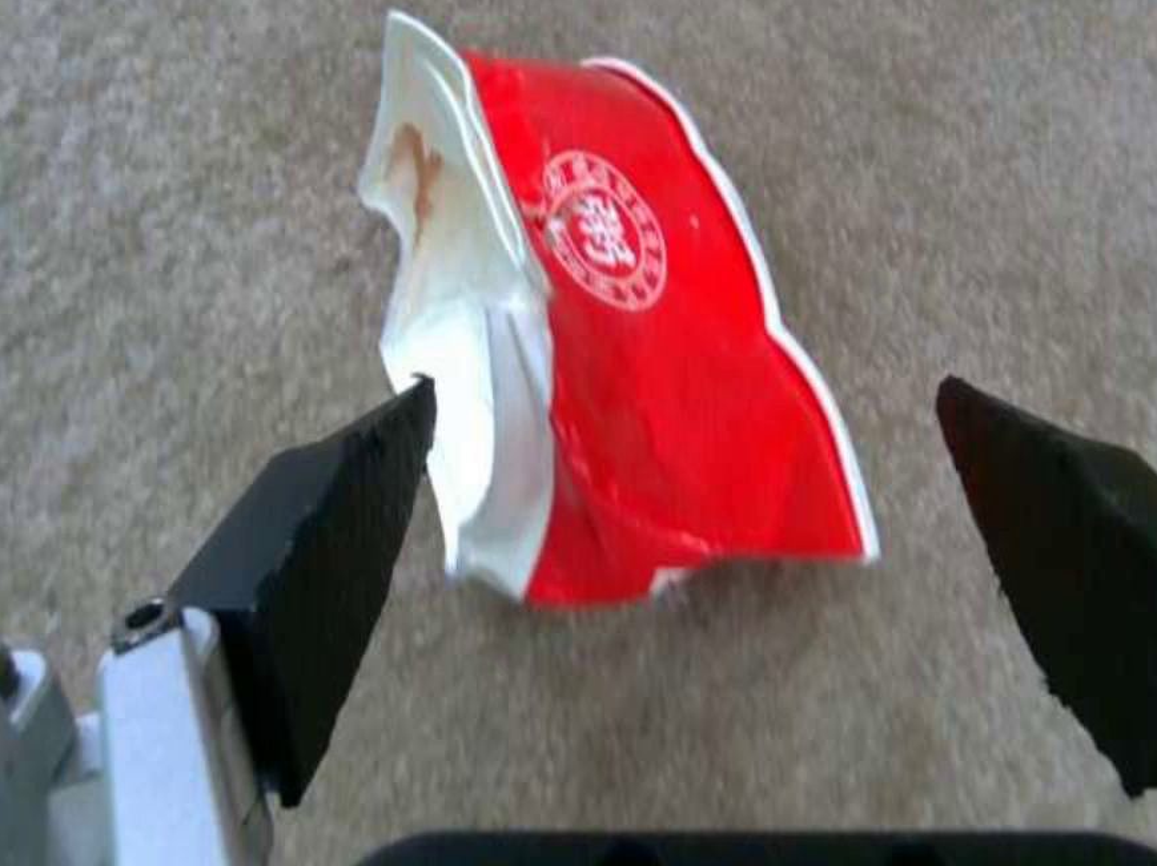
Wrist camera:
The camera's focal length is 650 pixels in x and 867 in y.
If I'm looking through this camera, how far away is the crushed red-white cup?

13.4 centimeters.

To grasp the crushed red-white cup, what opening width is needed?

10.5 centimeters.

